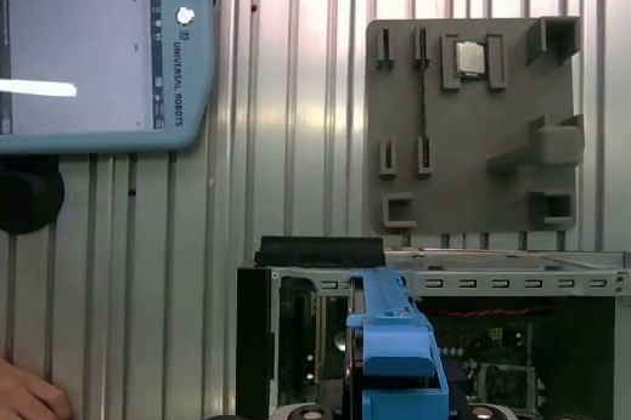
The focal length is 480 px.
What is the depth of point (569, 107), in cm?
49.0
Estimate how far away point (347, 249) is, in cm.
34.3
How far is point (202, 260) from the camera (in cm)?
48.8
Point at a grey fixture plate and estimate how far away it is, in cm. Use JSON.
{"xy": [468, 203], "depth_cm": 48.4}
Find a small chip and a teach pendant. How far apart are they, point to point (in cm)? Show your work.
Small chip: at (468, 57), depth ≈ 47.8 cm
Teach pendant: at (80, 21), depth ≈ 46.1 cm
Offset across the image ≈ 37.8 cm
Depth offset = 47.8 - 46.1 = 1.7 cm
Distance = √(offset across the image² + depth offset²) = √(37.8² + 1.7²) = 37.8 cm
